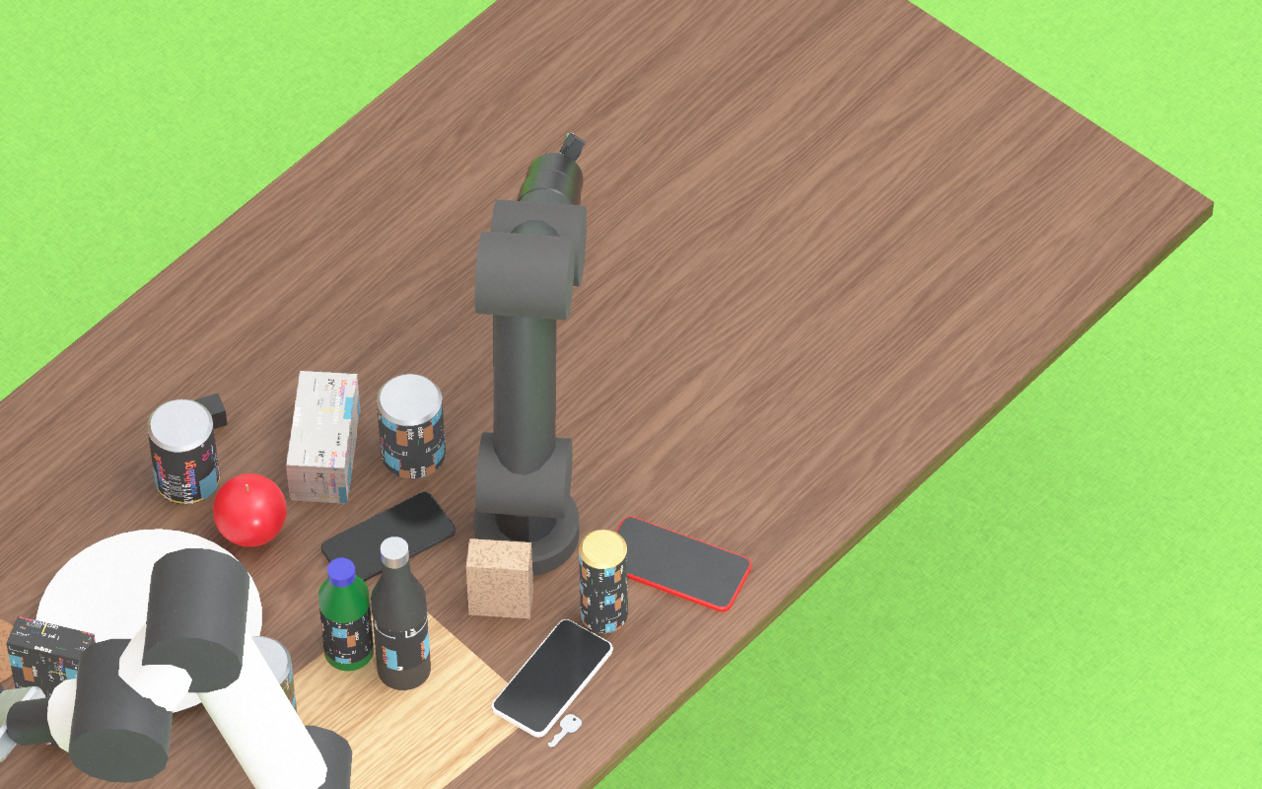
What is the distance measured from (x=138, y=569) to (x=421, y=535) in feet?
1.055

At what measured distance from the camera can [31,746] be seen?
5.292m

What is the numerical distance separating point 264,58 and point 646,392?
163.2 centimetres

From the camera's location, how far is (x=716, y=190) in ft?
18.901

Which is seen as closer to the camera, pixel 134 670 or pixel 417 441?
pixel 134 670

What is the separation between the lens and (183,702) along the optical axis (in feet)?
17.411

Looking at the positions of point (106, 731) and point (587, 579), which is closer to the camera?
point (106, 731)

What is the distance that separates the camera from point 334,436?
5.457m

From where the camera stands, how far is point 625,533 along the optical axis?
17.876 feet

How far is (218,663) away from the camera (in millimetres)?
4837

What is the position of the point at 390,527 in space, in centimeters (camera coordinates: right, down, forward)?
(-27.3, 15.1, 545.6)

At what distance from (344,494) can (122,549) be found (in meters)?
0.259

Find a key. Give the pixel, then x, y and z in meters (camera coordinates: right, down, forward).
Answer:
(566, 728), at (-0.071, 0.368, 5.296)

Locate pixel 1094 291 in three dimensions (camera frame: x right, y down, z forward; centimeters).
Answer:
(54.7, -12.1, 566.4)

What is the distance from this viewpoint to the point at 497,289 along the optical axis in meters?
5.149

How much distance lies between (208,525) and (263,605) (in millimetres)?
130

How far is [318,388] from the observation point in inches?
216.49

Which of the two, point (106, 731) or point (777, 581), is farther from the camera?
point (777, 581)

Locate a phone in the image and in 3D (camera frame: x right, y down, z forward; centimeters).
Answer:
(552, 678), at (-8.7, 31.4, 533.0)
